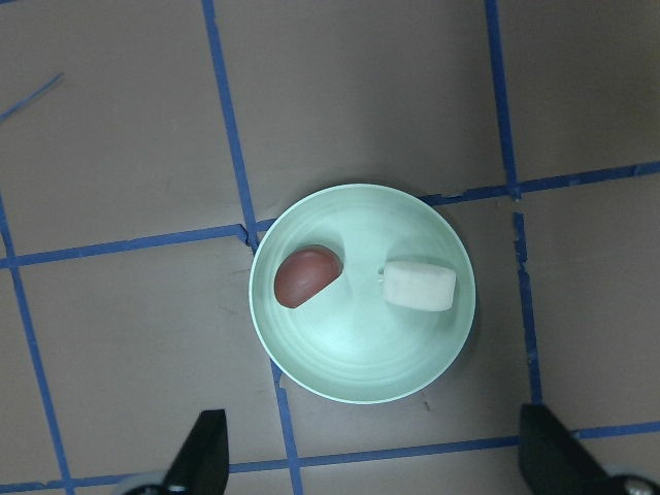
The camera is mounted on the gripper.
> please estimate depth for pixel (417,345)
Its depth is about 44.7 cm.
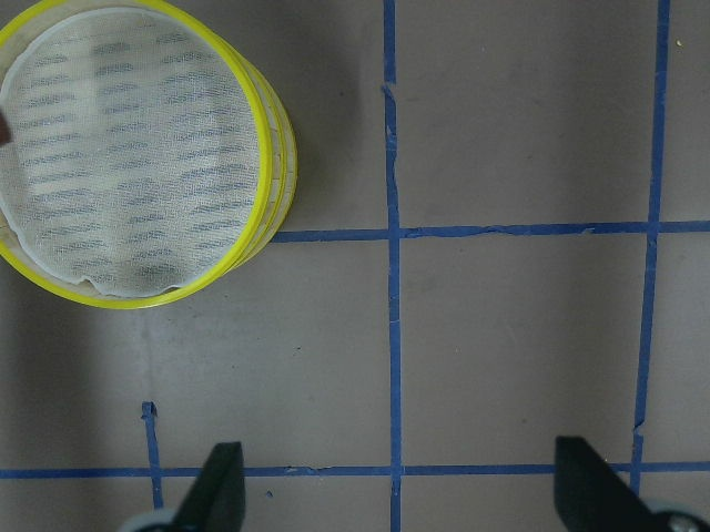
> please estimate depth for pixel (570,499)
Its depth is about 13.5 cm.
